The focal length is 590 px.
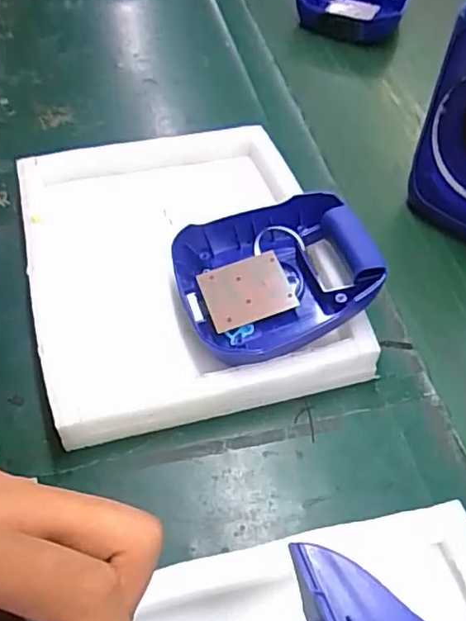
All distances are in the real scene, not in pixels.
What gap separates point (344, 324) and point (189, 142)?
0.313 metres

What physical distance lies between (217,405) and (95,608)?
0.336 meters

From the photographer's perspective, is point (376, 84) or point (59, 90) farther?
point (376, 84)

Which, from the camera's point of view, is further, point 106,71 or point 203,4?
point 203,4

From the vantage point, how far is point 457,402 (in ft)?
1.758

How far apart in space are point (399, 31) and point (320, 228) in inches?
19.73

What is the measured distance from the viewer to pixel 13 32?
941 mm

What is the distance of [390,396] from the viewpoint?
53.5cm

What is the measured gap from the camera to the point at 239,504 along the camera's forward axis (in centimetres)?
46.5

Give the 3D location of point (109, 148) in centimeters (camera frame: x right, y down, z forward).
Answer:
(-13.7, -17.9, 69.6)

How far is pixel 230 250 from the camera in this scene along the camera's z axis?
0.602 meters

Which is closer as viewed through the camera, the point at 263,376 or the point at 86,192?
the point at 263,376

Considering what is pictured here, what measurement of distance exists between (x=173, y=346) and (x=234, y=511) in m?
0.163

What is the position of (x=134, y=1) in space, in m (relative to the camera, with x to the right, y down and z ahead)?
(-0.160, -0.503, 1.048)

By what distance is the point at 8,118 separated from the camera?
2.674ft

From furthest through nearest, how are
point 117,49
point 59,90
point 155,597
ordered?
point 117,49
point 59,90
point 155,597

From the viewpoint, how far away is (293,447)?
49.8cm

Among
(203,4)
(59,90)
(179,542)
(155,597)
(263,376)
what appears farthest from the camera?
(203,4)

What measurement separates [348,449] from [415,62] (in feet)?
2.097

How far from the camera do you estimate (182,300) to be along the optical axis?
1.826 ft

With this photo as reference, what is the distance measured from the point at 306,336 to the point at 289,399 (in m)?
0.060

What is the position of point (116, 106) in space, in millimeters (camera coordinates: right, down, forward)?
(-155, -270, 842)

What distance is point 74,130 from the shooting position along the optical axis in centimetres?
79.4
